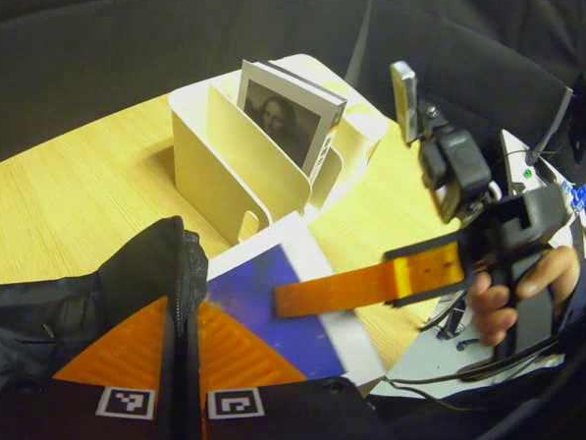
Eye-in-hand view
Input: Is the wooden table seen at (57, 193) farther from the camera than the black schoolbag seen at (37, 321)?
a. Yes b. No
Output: a
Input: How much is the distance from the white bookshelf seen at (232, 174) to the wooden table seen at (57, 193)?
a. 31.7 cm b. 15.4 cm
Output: a
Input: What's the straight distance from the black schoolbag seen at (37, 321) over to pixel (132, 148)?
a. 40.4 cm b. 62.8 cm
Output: a
